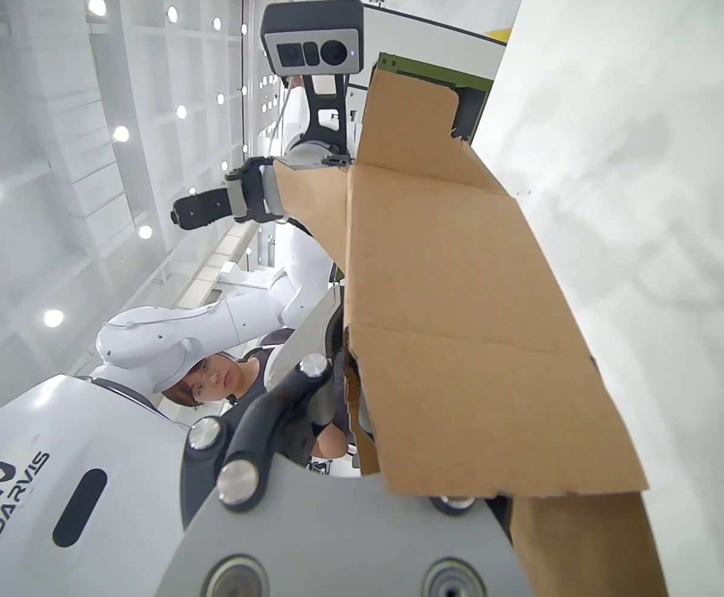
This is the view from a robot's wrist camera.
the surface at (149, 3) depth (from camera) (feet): 11.2
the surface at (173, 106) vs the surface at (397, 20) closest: surface at (397, 20)
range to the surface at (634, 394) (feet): 0.7
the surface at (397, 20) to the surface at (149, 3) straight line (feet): 15.9
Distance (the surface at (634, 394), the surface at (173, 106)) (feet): 20.6
